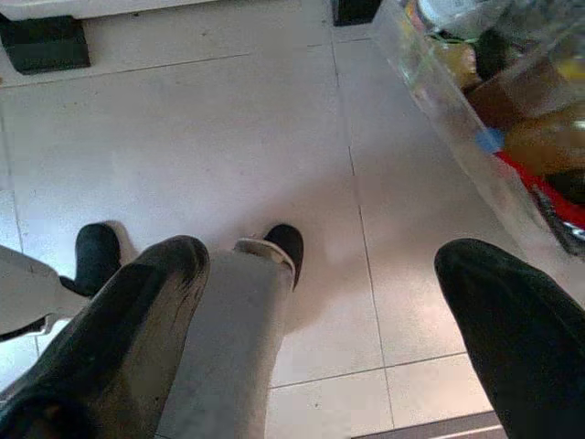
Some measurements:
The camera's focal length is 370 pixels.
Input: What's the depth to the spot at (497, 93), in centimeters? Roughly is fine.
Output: about 45 centimeters
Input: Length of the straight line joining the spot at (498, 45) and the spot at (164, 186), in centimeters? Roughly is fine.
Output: about 53 centimeters
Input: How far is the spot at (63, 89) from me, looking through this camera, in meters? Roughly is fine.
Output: about 0.61 meters
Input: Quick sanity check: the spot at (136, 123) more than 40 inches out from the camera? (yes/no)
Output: no
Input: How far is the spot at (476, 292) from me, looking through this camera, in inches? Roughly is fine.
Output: about 3 inches
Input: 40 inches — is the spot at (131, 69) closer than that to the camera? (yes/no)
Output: yes
